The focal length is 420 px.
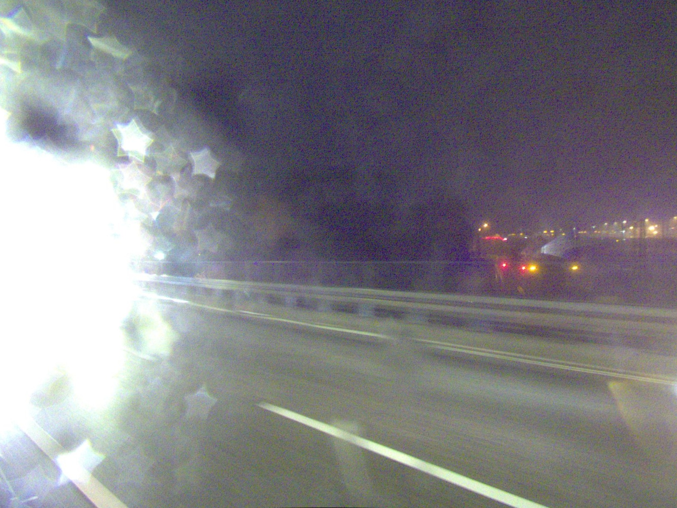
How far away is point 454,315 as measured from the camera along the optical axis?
873cm

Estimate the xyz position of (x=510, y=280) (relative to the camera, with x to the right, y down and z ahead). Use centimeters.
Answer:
(396, 60, 985)

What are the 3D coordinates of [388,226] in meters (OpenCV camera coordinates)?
(7.28, -3.97, 62.29)

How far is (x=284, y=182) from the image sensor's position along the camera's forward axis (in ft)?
187

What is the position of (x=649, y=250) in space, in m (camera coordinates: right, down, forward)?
(40.33, -0.43, 55.77)

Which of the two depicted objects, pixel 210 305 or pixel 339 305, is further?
pixel 210 305

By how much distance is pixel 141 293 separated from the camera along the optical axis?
17920mm

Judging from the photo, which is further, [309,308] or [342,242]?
[342,242]

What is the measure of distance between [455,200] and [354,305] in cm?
6991

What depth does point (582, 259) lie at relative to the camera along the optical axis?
28.6 feet

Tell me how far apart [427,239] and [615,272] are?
40.0 metres

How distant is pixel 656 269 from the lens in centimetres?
794

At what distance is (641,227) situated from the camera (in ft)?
184

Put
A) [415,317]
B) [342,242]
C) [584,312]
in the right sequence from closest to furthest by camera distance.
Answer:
1. [584,312]
2. [415,317]
3. [342,242]

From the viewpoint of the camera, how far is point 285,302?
39.1 feet

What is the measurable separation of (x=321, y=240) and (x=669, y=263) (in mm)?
43395

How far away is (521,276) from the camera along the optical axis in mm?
9644

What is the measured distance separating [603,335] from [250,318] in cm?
722

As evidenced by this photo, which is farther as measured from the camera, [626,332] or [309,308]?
[309,308]

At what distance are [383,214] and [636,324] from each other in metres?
58.4

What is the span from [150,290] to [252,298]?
7.65 metres

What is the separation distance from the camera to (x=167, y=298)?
15.4m

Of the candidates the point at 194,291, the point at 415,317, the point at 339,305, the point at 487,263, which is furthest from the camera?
the point at 194,291
